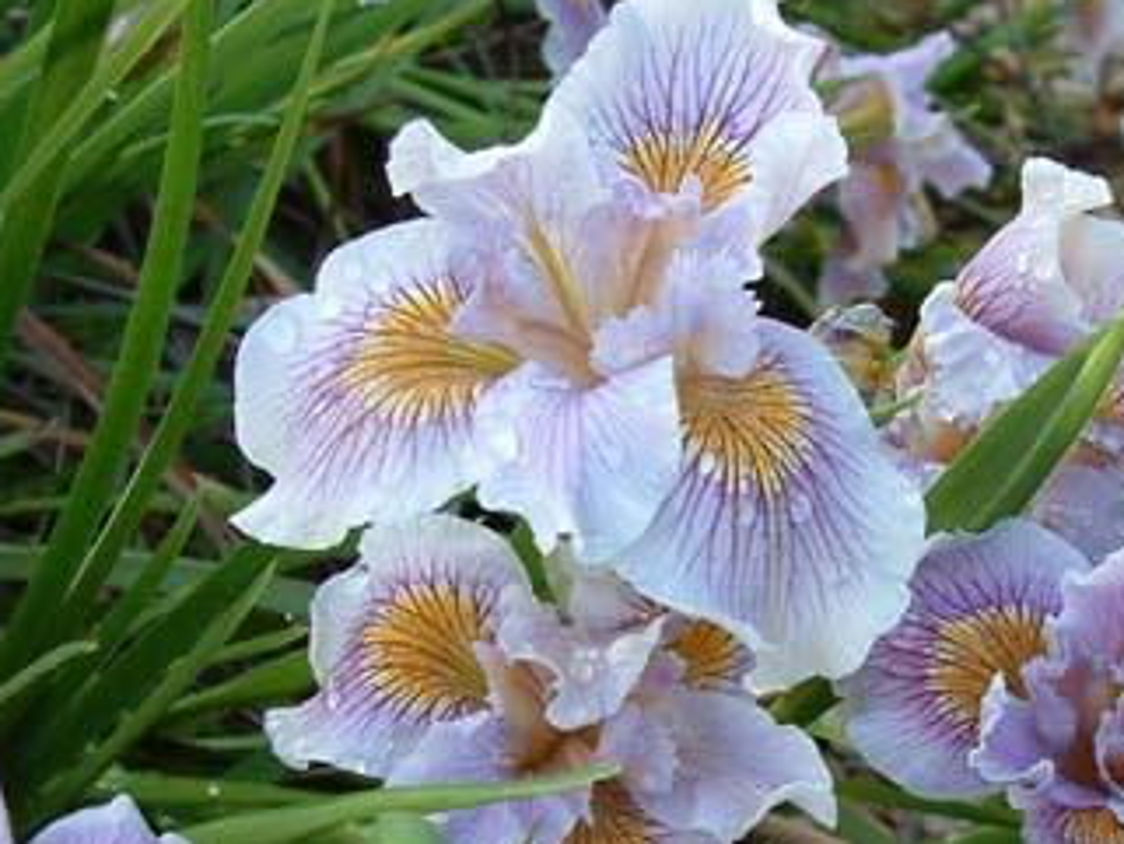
The width of the ruffled petal at pixel column 782, row 516 is 38 millimetres.
Side to side, the width of the pale lavender iris at pixel column 607, row 344 is about 81 millimetres.
The ruffled petal at pixel column 782, row 516 is at a depth of 486 millimetres.
The pale lavender iris at pixel column 607, row 344 has a depth from the camera of 490 millimetres.
